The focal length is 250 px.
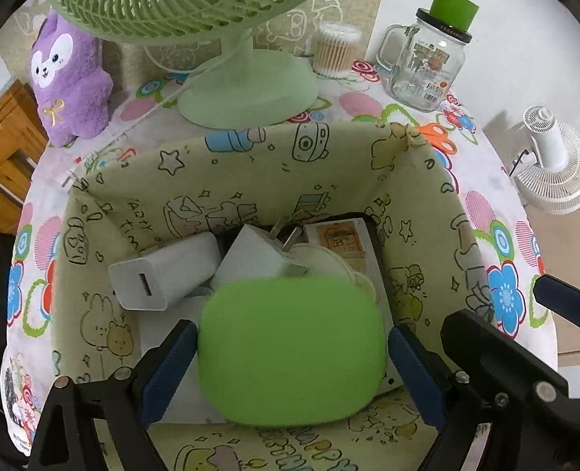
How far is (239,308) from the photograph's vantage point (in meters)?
0.107

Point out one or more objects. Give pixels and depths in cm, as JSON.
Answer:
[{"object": "flat box", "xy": [345, 239], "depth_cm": 16.1}, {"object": "rounded green case", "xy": [293, 347], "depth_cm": 9.9}, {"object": "pale yellow cartoon-print fabric bin", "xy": [249, 175], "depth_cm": 12.0}]

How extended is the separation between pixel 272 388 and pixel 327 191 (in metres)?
0.110

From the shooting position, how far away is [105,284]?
0.348 feet

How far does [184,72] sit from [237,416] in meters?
0.345

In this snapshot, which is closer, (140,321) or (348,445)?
(348,445)

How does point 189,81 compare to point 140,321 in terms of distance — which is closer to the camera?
point 140,321

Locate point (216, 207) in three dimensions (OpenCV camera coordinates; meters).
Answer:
(-0.041, -0.016, 0.134)

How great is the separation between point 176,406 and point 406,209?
176 mm

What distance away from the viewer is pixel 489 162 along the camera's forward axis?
0.254 meters

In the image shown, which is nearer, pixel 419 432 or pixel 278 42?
pixel 419 432

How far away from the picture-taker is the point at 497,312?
0.565 ft

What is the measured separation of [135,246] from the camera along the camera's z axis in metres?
0.144

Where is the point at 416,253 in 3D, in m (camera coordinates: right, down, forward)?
(0.071, 0.009, 0.126)

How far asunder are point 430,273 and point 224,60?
272 millimetres

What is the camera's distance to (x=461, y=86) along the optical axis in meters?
0.375

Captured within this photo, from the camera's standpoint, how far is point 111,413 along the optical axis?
1.73 inches

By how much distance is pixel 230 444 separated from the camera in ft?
0.284
